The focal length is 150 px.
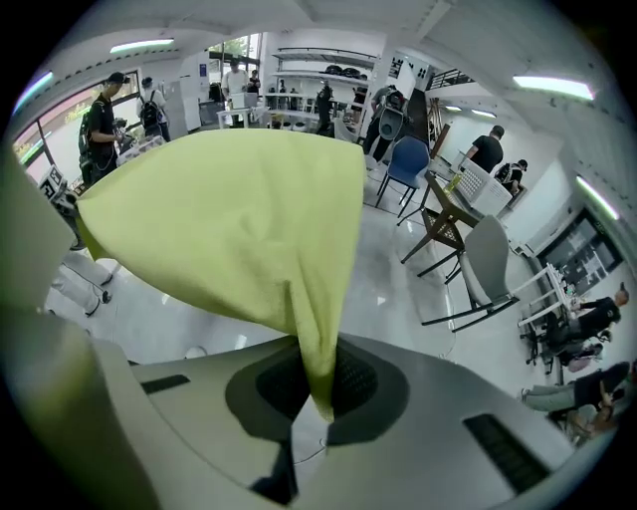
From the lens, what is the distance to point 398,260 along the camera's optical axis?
1.699 meters

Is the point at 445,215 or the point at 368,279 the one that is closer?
the point at 445,215

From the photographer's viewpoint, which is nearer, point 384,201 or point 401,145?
point 401,145

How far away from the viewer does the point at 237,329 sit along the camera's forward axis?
1076 millimetres

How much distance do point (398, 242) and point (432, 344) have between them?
1.259 metres

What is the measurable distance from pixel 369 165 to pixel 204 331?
2464mm

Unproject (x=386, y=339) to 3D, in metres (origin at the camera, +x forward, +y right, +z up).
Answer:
(1.182, 0.590, -0.718)

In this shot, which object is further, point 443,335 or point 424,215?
point 424,215

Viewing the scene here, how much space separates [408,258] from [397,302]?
540 millimetres

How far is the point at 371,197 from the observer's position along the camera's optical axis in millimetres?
2380

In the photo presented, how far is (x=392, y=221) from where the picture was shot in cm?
209.8

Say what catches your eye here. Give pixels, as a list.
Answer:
- tablecloth [239, 220]

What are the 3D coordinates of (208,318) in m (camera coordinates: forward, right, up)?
(1.079, -0.946, -0.518)

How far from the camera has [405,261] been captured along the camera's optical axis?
1644mm

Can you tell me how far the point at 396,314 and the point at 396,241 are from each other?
974 millimetres

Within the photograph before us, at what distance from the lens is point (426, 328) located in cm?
126.0

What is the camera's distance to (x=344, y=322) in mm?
1232

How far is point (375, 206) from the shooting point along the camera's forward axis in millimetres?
2236
